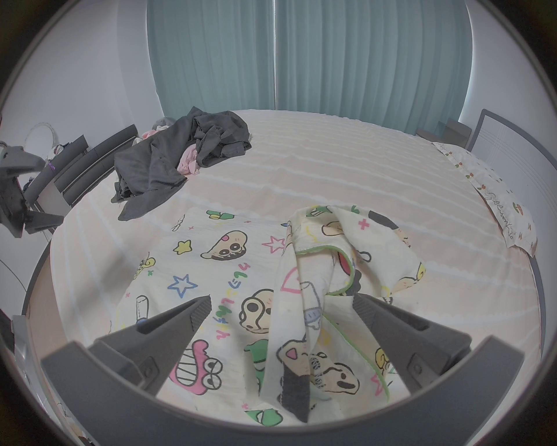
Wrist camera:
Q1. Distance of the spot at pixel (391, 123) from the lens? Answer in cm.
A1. ~93.0 cm

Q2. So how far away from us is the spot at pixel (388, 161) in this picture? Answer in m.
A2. ~0.373 m

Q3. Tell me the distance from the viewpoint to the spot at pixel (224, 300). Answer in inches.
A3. ~4.3 in

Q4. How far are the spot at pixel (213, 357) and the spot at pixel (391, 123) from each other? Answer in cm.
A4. ~161.6 cm

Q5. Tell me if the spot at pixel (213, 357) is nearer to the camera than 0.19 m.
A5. yes

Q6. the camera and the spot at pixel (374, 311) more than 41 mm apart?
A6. yes

